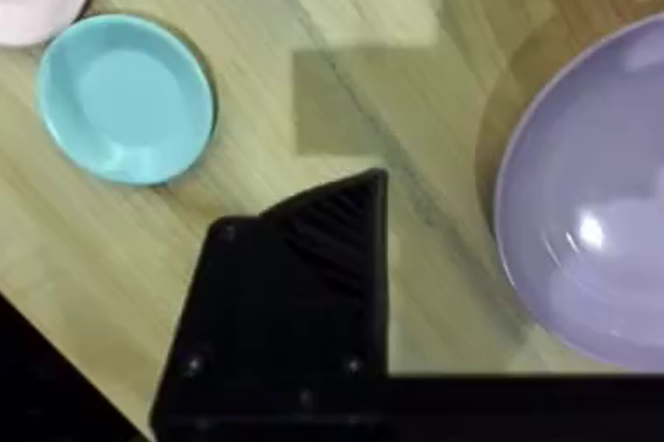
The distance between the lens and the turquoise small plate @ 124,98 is 11.8 inches.
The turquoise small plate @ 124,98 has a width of 3.3 inches.
